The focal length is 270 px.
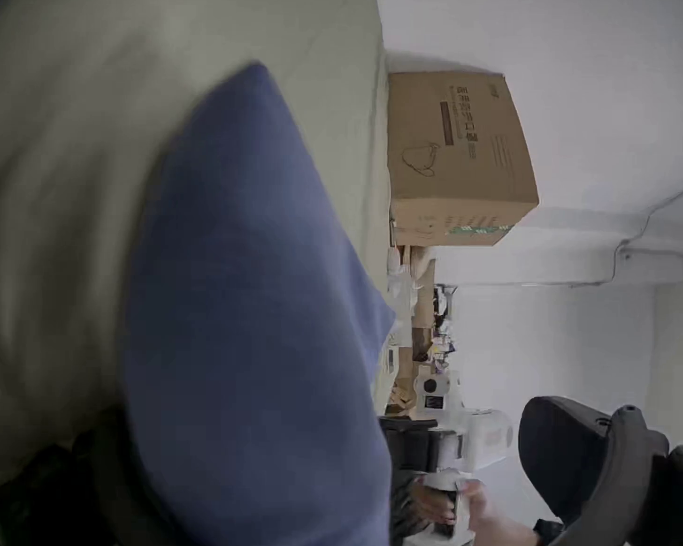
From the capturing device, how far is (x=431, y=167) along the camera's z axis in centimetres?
74.7

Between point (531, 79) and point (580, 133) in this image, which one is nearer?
point (531, 79)

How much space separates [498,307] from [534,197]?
7.724 ft

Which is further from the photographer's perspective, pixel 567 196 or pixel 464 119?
pixel 567 196

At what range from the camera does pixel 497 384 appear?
2.474 m

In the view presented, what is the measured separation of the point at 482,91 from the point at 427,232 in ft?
2.026

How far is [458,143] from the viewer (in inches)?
29.04

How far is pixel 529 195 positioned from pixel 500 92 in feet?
1.479

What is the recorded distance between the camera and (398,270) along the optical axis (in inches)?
27.96

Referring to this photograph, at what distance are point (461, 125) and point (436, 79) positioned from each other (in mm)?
250

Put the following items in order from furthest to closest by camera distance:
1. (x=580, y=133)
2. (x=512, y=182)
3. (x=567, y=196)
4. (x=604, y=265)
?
(x=604, y=265) > (x=567, y=196) > (x=580, y=133) > (x=512, y=182)

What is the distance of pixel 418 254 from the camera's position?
4.768ft

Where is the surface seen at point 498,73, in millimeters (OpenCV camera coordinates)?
(600, -813, 745)

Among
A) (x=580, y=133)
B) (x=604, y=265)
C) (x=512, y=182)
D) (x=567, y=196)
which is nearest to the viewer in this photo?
(x=512, y=182)

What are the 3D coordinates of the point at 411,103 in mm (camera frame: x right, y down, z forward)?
(233, -600, 797)

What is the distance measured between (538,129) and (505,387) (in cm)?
266.0

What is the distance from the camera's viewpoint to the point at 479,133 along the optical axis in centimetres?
72.7

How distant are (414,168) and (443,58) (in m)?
0.533

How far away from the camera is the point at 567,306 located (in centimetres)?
238.6

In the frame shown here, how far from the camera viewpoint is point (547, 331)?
2418mm

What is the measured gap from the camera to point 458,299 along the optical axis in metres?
2.735

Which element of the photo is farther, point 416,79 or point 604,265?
point 604,265

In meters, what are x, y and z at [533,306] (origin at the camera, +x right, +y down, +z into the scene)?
(2.190, 0.380, 2.505)
